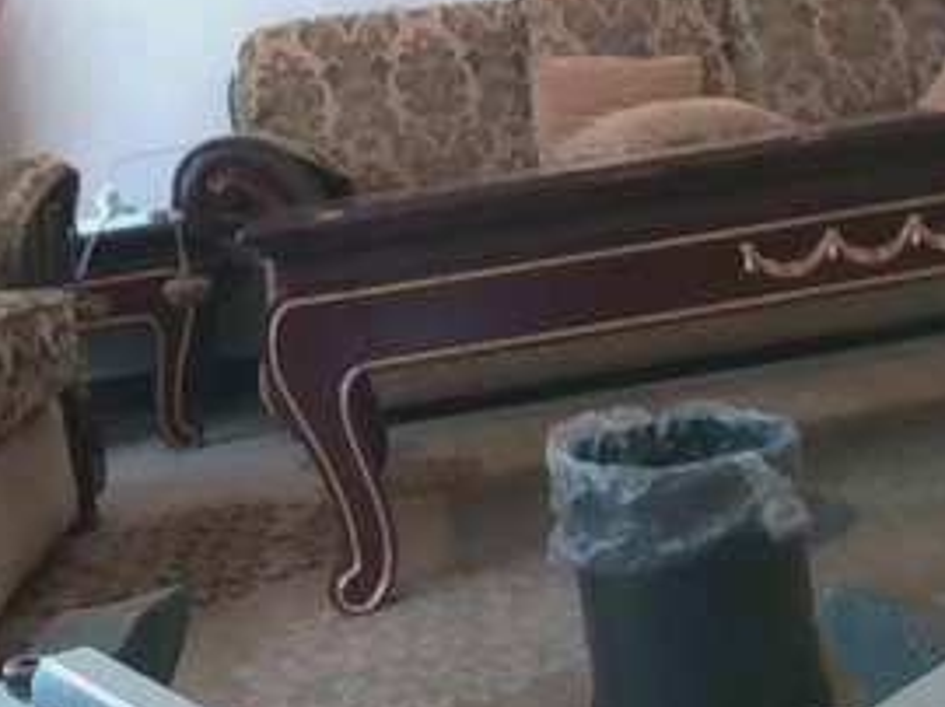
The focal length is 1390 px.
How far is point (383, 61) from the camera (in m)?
3.553
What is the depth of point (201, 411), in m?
3.425
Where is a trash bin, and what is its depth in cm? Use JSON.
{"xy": [680, 516], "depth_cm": 119.3}
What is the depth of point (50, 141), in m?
3.731
